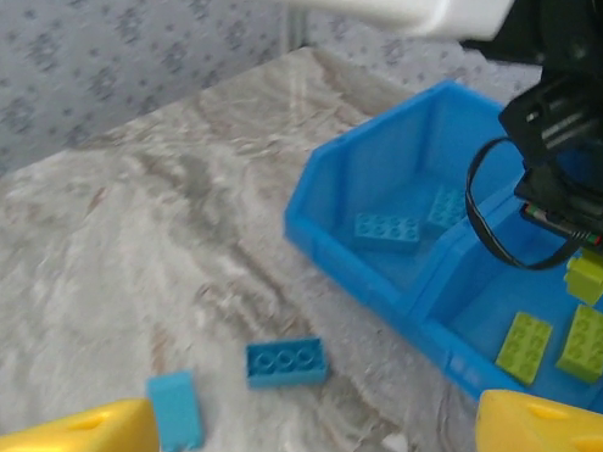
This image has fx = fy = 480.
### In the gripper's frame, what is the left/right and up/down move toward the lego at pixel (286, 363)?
0.8 inches to the left, 7.4 inches down

